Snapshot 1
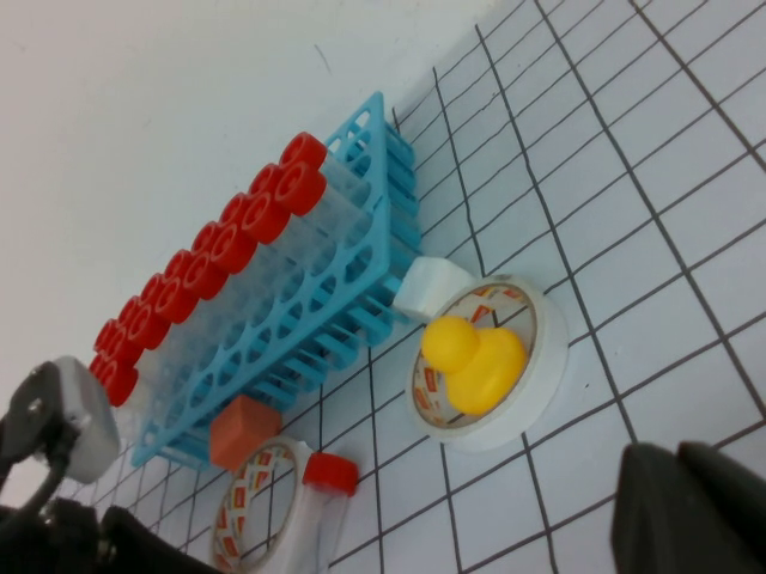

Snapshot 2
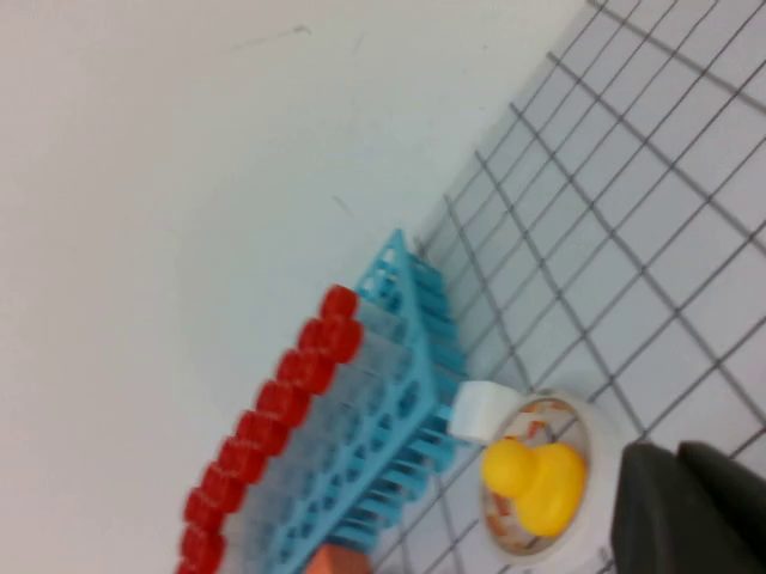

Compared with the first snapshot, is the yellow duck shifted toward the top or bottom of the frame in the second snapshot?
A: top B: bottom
B
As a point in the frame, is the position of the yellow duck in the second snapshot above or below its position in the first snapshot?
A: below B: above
A
